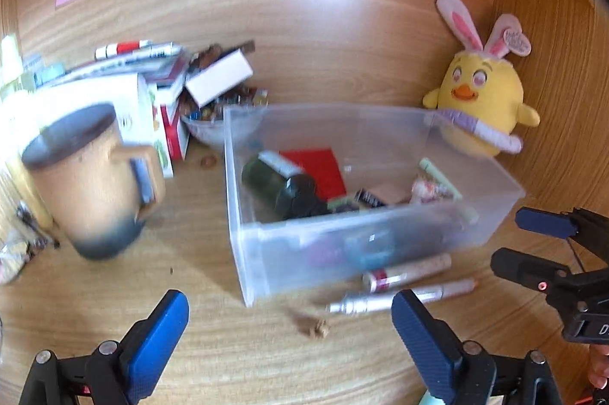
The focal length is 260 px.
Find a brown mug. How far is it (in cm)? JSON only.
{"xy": [81, 170], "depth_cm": 13.5}
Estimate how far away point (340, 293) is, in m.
0.189
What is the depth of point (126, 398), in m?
0.046
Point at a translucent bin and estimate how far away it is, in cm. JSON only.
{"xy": [377, 144], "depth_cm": 29.5}
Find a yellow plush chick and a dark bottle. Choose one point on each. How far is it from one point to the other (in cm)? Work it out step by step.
Yellow plush chick: pixel (482, 86), depth ≈ 26.2 cm
Dark bottle: pixel (277, 181), depth ≈ 19.3 cm
Difference across the image ≈ 32.2 cm
Depth difference = 26.2 - 19.3 = 6.9 cm
Distance = √(difference across the image² + depth difference²) = √(32.2² + 6.9²) = 32.9 cm
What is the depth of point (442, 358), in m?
0.062
